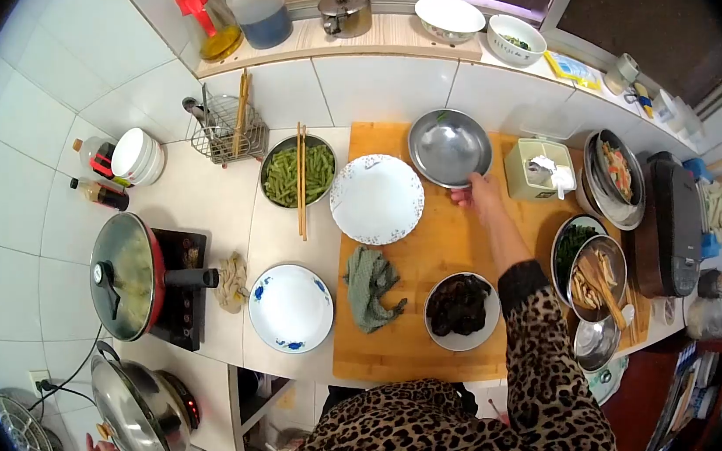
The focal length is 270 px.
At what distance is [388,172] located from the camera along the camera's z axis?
0.55 meters

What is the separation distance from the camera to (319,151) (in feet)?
1.82

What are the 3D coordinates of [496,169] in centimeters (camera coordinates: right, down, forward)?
(30.4, -12.7, 54.4)

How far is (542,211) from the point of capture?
52.3 cm

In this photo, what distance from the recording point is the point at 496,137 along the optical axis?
1.776 feet

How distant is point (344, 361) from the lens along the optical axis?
1.617ft

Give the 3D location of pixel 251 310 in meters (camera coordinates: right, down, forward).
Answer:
(-0.237, 0.184, 0.529)

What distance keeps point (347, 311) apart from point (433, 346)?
18.7cm

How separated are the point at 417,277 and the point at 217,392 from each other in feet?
1.90

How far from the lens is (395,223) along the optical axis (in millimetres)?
526

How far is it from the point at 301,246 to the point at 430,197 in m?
0.29

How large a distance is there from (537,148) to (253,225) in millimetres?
660

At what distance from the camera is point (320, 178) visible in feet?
1.81

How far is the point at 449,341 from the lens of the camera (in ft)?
1.50

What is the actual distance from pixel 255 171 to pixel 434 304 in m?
0.51

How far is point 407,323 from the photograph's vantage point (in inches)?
19.67

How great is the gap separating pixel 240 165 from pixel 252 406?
804mm

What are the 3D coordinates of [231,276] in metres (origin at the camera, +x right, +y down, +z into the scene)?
(-0.293, 0.116, 0.553)
